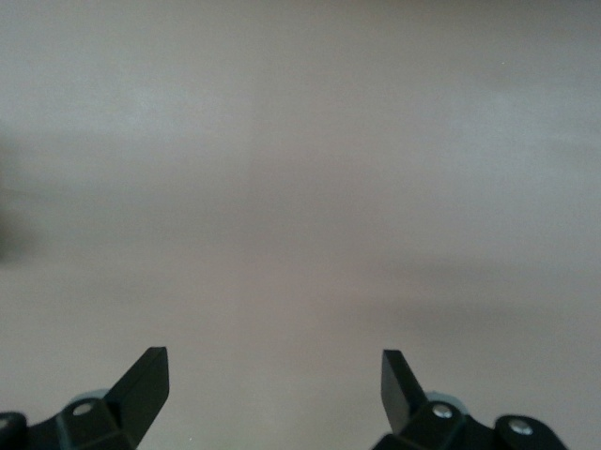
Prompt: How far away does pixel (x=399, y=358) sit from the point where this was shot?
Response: 13.5 cm

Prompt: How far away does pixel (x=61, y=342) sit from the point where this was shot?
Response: 58.9 cm

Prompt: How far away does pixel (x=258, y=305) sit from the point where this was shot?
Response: 58.0 cm

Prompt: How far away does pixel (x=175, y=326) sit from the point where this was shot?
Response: 58.5 cm

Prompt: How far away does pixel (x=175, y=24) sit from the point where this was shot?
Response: 51.4 cm

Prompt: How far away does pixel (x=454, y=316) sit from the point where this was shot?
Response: 58.2 cm

